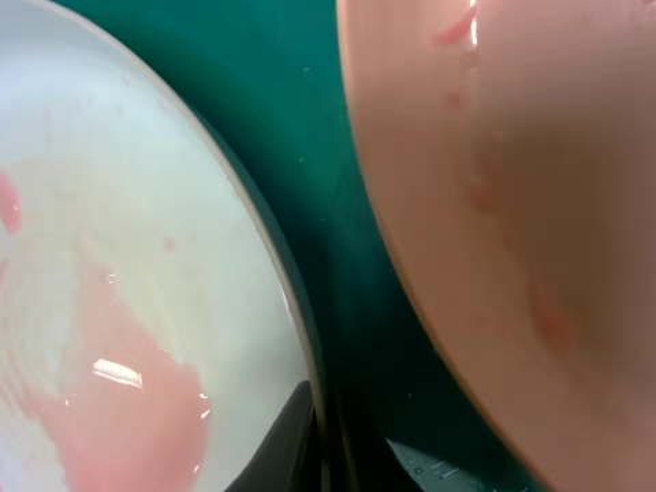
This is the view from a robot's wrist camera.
[request] Would you say the surface at (593, 94) is behind the surface at (205, 459), depth-wise, from the camera's view? Answer yes or no.
[reply] No.
[request] Would you say the surface at (550, 160) is behind the surface at (235, 361), depth-wise, from the camera's view? Answer yes or no.
[reply] No.
[request] Does the surface at (457, 90) sit beyond the 1.7 inches mark from the camera? Answer yes or no.
[reply] Yes.
[request] Could you work out the distance between the surface at (457, 90) and the surface at (235, 361)? A rough figure will do.
[reply] 3 inches.
